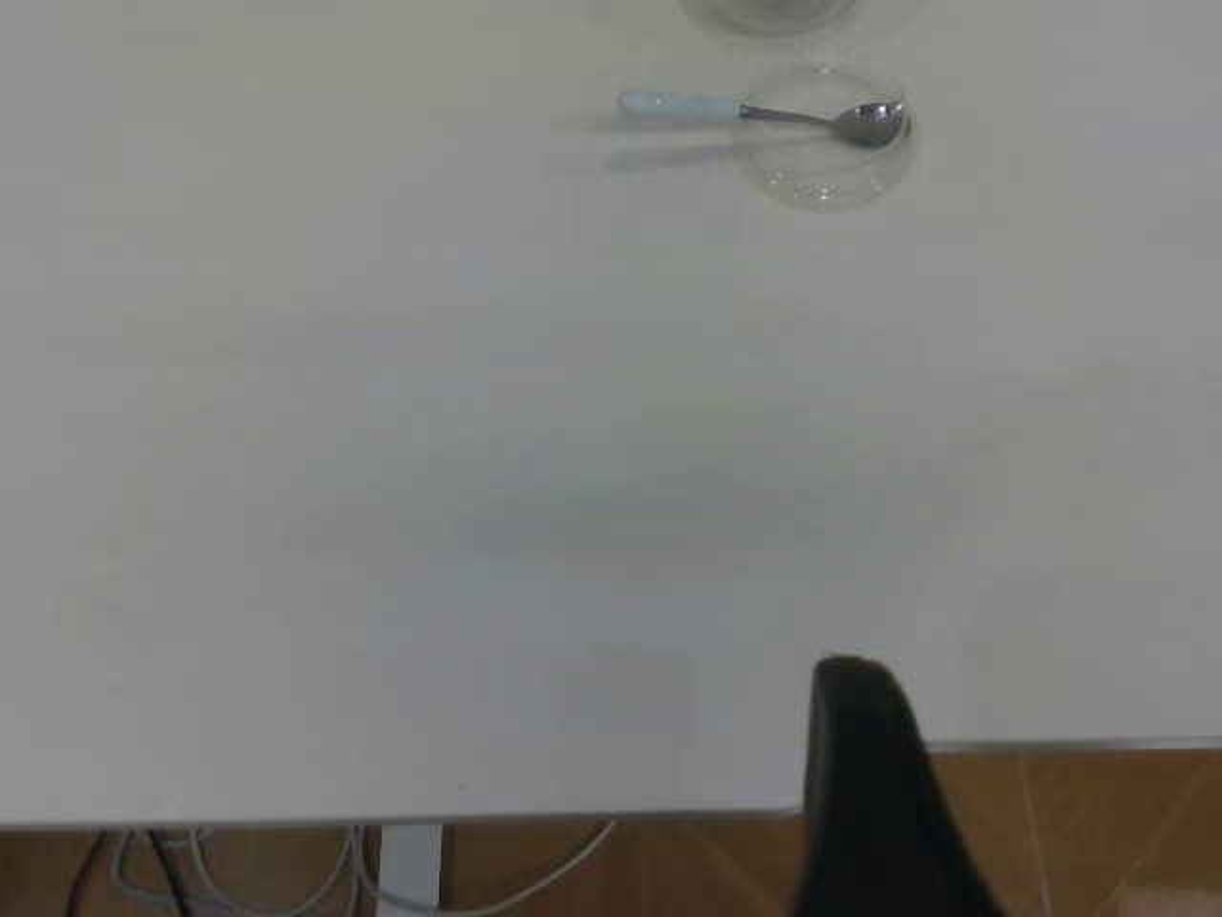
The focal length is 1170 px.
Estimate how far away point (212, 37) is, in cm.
60.2
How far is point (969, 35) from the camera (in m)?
0.60
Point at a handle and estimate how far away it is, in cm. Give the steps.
Location: (638, 104)
Endpoints: (618, 101), (740, 112)
Size in the image = sqrt((740 - 618)**2 + (112 - 101)**2) = 122 px
Real size ~ 6.0 cm
Depth = focal length * real size / size in the image = 1170 * 6.0 / 122 = 57.5 cm
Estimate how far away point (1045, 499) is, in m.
0.49
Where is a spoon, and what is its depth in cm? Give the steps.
Location: (867, 125)
Endpoints: (620, 112), (902, 125)
Size in the image = sqrt((902 - 620)**2 + (125 - 112)**2) = 282 px
Real size ~ 13.8 cm
Depth = focal length * real size / size in the image = 1170 * 13.8 / 282 = 57.3 cm
